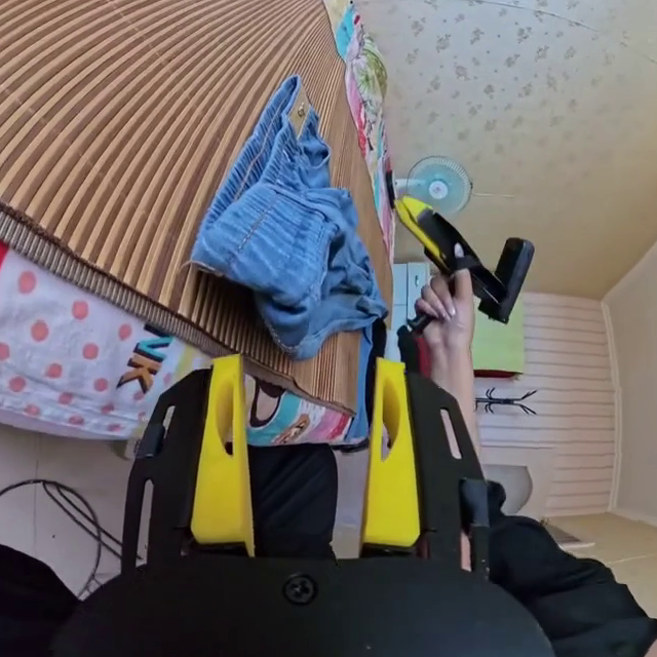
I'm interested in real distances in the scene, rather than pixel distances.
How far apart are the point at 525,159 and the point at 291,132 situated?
2.027 metres

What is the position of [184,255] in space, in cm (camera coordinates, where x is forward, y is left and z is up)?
(18.7, 10.0, 5.4)

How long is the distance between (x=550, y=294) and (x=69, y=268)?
3839mm

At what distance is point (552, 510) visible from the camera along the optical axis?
208.9 centimetres

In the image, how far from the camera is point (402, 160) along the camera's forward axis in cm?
180.9

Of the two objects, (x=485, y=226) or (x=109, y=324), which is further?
(x=485, y=226)

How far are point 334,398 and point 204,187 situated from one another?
0.471m

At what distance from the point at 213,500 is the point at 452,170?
1973 mm

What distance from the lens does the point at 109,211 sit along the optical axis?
0.127 meters

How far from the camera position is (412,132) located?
5.238 ft

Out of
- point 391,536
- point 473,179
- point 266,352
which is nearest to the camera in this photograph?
point 391,536

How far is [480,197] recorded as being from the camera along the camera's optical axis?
1.969 metres

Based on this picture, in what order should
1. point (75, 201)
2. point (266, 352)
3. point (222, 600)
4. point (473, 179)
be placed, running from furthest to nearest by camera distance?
point (473, 179)
point (266, 352)
point (75, 201)
point (222, 600)

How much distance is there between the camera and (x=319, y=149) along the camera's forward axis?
44.7cm

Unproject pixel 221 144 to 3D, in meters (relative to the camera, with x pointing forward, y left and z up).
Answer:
(0.221, 0.092, 0.167)

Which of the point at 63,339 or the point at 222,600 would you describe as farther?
the point at 63,339

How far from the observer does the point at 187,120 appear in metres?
0.178

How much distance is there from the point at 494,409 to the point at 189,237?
300.9cm

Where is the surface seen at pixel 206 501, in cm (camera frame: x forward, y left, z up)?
(6.1, 3.1, -4.4)

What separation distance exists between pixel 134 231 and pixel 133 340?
67mm

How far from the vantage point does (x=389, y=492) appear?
0.067 meters

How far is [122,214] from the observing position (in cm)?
13.5
